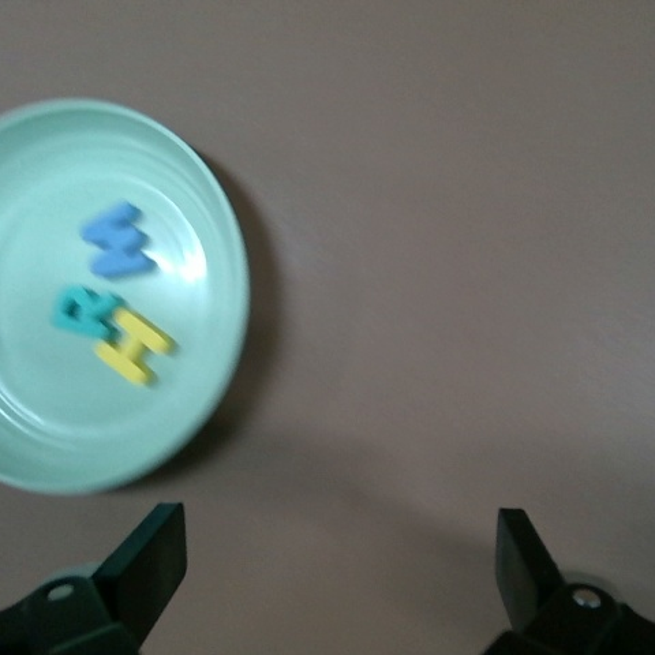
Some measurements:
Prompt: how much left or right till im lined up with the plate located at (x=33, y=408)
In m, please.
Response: Just about 0.177 metres to the left.

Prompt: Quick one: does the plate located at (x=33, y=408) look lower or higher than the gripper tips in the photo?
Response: In the photo, the plate located at (x=33, y=408) appears higher than the gripper tips.

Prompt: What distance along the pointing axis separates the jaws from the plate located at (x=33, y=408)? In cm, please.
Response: 12.4 centimetres or so.

